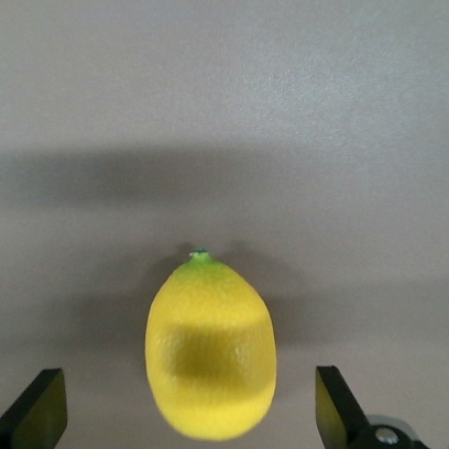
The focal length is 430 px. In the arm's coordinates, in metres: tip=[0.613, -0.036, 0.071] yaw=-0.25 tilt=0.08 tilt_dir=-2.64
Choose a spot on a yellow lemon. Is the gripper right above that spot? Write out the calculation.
Yellow lemon: pixel (210, 349)
Where the gripper would land: (195, 354)
Gap right in the image: about 0.006 m
Gap up in the image: about 0.001 m
Image right, in the arm's axes = (cos(yaw), sin(yaw)) = (cos(-0.25), sin(-0.25)) = (0.969, -0.247)
Image up, in the arm's axes = (-sin(yaw), cos(yaw)) = (0.247, 0.969)
Move = gap right * image right + gap up * image up = 0.006 * (0.969, -0.247) + 0.001 * (0.247, 0.969) = (0.006, -0.001) m
New position = tip + move = (0.613, -0.036) + (0.006, -0.001) = (0.619, -0.037) m
Length of the move = sqrt(0.006^2 + (-0.001)^2) = 0.006 m
Lined up (within 0.02 m)? 0.006 < 0.02, so yes
